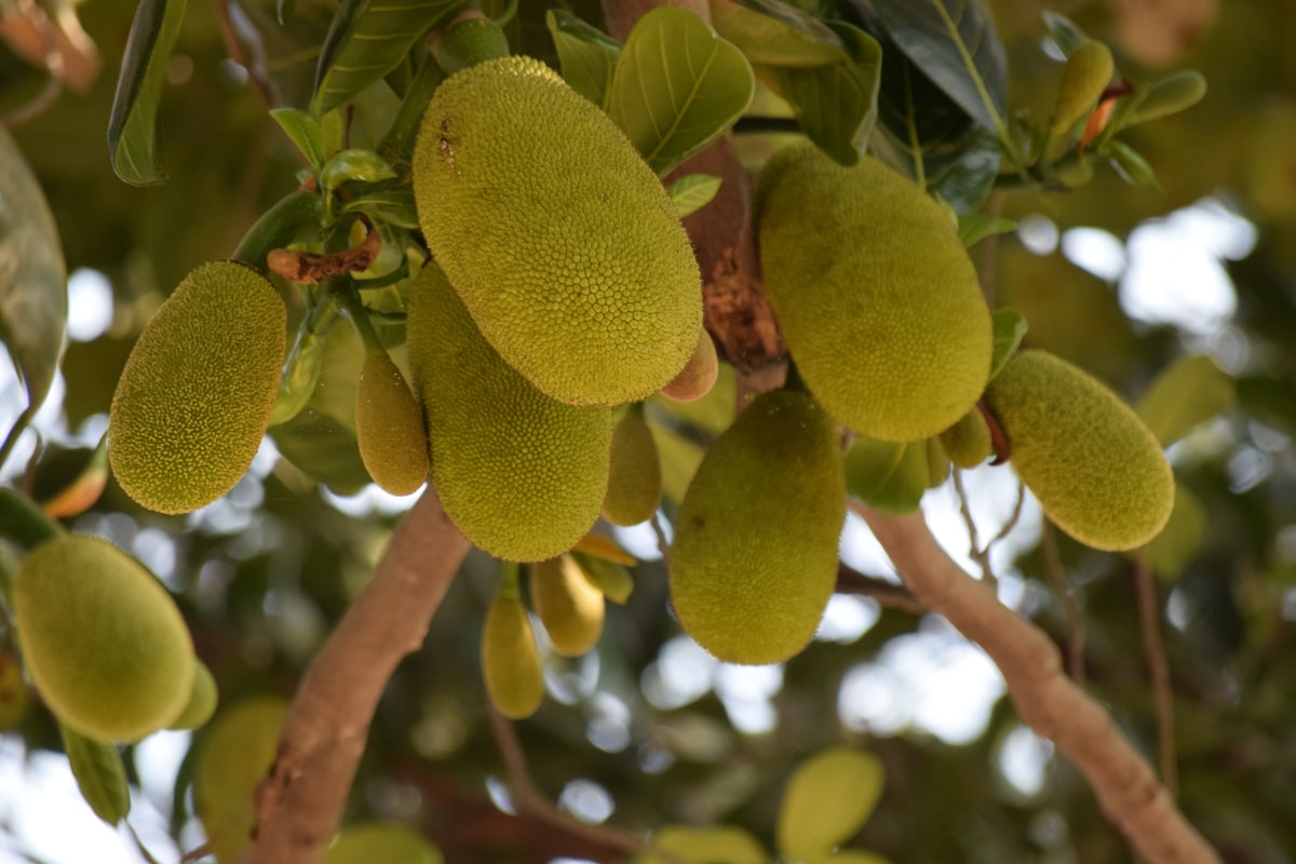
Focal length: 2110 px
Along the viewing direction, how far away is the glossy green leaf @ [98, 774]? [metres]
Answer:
approximately 2.017 m
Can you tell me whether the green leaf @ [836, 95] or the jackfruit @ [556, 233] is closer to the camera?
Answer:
the jackfruit
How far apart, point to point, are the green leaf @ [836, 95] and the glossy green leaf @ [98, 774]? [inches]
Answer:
approximately 37.6 in
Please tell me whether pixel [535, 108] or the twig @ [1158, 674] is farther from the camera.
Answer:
the twig @ [1158, 674]
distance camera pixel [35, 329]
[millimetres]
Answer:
approximately 1517 mm
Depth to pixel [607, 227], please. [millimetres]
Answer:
approximately 1326 mm
